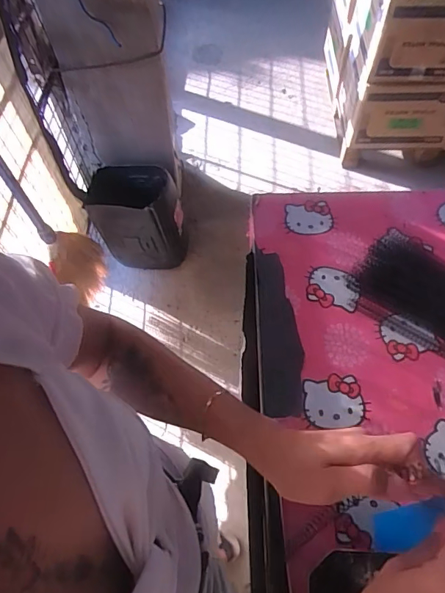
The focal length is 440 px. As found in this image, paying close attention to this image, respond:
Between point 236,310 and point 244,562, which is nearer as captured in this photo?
point 244,562

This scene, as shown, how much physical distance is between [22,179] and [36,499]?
105.9 cm

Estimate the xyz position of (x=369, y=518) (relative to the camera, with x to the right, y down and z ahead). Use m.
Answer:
(0.171, 0.259, 0.516)

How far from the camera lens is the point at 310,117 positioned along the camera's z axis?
223.6 cm

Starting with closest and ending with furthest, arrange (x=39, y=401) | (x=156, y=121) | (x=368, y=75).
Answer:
(x=39, y=401), (x=156, y=121), (x=368, y=75)

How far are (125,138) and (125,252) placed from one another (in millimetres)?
410

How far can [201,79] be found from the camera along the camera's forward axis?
2.444 meters

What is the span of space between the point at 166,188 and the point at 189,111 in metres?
0.836

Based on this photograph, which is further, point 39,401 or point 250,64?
point 250,64

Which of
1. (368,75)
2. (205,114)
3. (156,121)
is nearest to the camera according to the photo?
(156,121)

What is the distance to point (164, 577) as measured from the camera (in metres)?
0.280

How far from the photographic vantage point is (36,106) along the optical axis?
3.929ft

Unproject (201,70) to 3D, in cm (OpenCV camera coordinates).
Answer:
(-11.8, -127.2, 248.8)

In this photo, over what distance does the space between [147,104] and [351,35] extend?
104.6cm

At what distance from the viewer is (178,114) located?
225.6 cm

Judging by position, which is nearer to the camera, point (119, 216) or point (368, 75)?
point (119, 216)

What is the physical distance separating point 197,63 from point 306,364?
238.7cm

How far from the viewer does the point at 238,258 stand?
5.805ft

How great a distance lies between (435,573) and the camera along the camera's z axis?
0.926 ft

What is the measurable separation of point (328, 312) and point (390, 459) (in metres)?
0.346

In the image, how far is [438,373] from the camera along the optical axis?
0.606 metres

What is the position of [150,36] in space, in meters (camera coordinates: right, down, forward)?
(-0.199, -0.717, 1.221)

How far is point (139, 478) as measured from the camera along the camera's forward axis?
29.9cm
